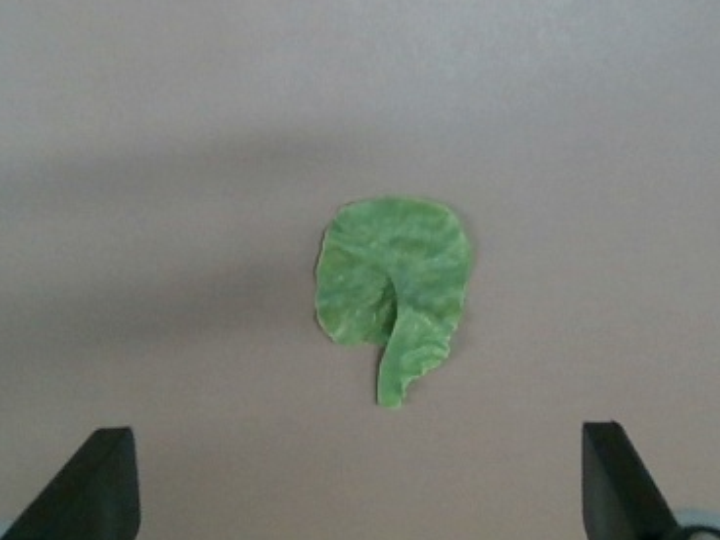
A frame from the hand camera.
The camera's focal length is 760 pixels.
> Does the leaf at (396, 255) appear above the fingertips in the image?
yes
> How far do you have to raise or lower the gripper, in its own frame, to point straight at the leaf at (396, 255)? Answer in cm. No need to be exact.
5 cm down
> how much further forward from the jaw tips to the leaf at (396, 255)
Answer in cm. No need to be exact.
35 cm
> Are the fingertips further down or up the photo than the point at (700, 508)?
up
